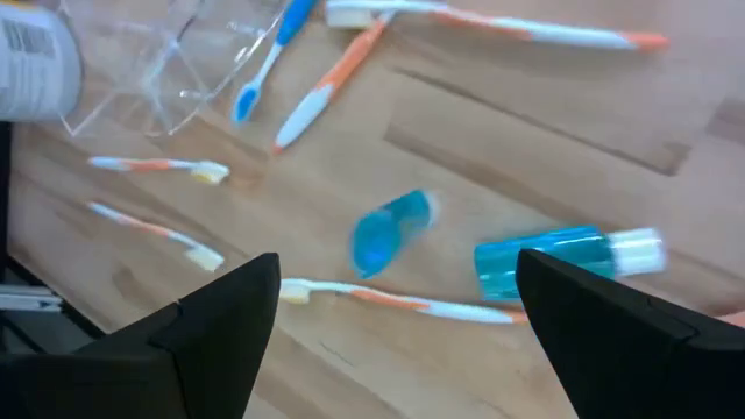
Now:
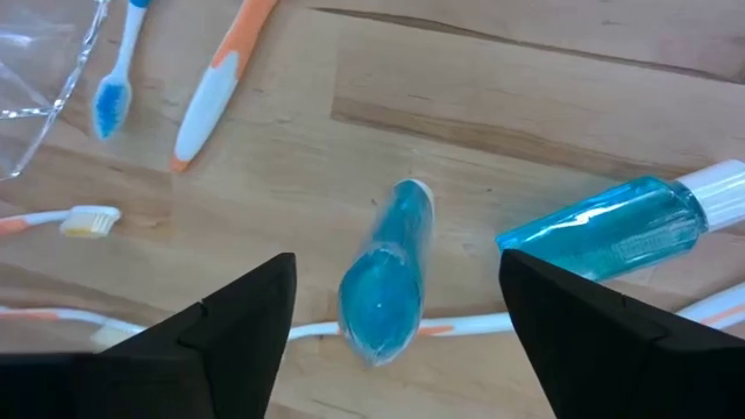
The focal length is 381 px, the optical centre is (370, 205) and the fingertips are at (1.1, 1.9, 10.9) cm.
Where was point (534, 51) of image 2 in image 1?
[526, 124]
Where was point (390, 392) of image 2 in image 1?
[377, 351]
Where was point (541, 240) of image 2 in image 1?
[504, 257]
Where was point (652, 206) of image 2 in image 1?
[590, 247]
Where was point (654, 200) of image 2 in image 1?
[593, 243]
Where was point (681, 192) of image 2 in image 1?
[608, 243]
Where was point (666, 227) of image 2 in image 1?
[594, 265]
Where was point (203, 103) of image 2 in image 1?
[302, 112]
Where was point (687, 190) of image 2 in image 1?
[612, 242]
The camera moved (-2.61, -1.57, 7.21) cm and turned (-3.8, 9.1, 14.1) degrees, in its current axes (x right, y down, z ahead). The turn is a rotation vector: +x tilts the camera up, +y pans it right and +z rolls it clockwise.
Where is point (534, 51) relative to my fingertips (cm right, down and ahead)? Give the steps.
Match in image 1: (526, 124)
Lens distortion: small
Corrected for the turn = (526, 124) rotated by (3.8, -9.1, -14.1) degrees = (436, 74)
Disparity in x = 436 - 534 = -98 px
Pixels from centre = 436 - 370 = 66 px
Depth = (focal length * move right - pixels from centre * move ahead) / disparity = (381 * (-2.61) - 66 * 7.21) / (-98) = (-994.41 - 475.86) / (-98) = -1470.27 / (-98) = 15.0 cm
Right of the camera = (x - centre x) * depth / focal length = (534 - 370) * 15.0 / 381 = 6.5 cm
Down from the camera = (y - centre y) * depth / focal length = (51 - 205) * 15.0 / 381 = -6.1 cm
From the fingertips = (right, down, depth) - fingertips = (6.5, -6.1, 15.0) - (1.1, 1.9, 10.9) = (5.4, -8.0, 4.1) cm
If I closed now, would that point be between the fingertips? no
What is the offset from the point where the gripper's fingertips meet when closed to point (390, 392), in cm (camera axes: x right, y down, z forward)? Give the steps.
Match in image 1: (377, 351)
Lens distortion: small
Corrected for the turn = (377, 351) rotated by (3.8, -9.1, -14.1) degrees = (349, 325)
Disparity in y = 325 - 392 = -67 px
Pixels from centre = 325 - 205 = 120 px
Depth = (focal length * move down - pixels from centre * move ahead) / disparity = (381 * (-1.57) - 120 * 7.21) / (-67) = (-598.17 - 865.2) / (-67) = -1463.37 / (-67) = 21.8 cm
Right of the camera = (x - centre x) * depth / focal length = (390 - 370) * 21.8 / 381 = 1.1 cm
Down from the camera = (y - centre y) * depth / focal length = (392 - 205) * 21.8 / 381 = 10.7 cm
From the fingertips = (right, down, depth) - fingertips = (1.1, 10.7, 21.8) - (1.1, 1.9, 10.9) = (0.0, 8.8, 10.9) cm
If I closed now, would that point be between the fingertips? no
